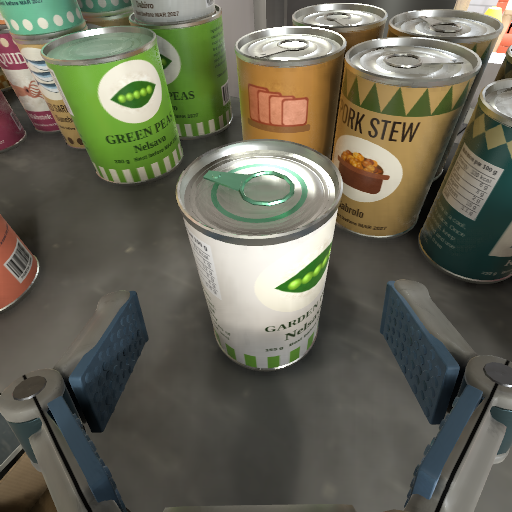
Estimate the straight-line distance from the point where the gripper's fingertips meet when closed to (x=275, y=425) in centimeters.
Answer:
4.9

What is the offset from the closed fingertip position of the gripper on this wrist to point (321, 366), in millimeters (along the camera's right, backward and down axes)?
(28, -20, 30)

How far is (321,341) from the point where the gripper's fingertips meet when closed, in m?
0.046

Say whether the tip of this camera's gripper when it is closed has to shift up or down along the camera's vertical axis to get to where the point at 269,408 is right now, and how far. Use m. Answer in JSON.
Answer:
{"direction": "down", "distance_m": 0.044}

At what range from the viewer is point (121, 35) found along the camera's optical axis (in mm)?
238

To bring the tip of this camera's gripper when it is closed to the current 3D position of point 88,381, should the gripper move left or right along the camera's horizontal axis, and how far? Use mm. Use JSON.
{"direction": "left", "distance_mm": 50}

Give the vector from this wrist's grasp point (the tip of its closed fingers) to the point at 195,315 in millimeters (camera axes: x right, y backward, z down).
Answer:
(-34, -42, 10)

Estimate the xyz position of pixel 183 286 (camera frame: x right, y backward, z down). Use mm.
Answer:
(-42, -190, 17)

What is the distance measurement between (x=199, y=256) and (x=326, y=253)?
0.140 ft

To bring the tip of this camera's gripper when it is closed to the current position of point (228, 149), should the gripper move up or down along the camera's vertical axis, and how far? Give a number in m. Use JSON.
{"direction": "up", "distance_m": 0.062}

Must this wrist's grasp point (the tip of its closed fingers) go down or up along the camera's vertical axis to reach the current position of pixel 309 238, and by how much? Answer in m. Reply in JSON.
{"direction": "up", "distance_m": 0.027}

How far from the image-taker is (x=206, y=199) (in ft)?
0.357

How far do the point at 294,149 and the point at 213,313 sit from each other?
0.072 metres

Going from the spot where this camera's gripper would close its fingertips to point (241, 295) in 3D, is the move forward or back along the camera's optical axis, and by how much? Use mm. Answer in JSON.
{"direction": "back", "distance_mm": 23}

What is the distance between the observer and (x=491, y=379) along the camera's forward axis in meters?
0.083

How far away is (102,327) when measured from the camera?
0.110 meters

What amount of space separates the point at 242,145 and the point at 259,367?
97mm

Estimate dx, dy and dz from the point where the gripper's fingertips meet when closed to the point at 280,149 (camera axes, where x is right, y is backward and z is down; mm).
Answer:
(7, 9, -62)

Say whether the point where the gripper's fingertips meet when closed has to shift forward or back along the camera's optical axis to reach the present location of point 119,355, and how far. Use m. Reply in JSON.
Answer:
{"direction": "back", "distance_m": 0.021}

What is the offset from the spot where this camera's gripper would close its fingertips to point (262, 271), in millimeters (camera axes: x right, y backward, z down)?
(0, 34, -17)
